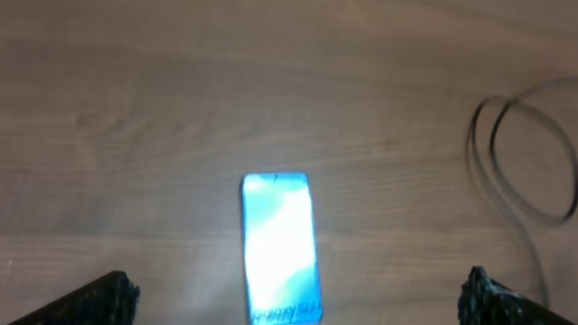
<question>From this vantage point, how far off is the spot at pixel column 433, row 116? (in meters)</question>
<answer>Roughly 0.489 m.</answer>
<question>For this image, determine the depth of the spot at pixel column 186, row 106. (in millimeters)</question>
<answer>Roughly 394 mm.</answer>
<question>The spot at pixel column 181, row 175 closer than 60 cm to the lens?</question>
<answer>Yes.</answer>
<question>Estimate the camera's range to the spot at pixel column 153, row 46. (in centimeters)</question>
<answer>Roughly 40.8 cm.</answer>
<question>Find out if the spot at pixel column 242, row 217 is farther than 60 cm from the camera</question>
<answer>No.</answer>
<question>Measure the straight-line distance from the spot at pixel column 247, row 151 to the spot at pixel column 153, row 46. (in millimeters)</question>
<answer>Roughly 165 mm.</answer>
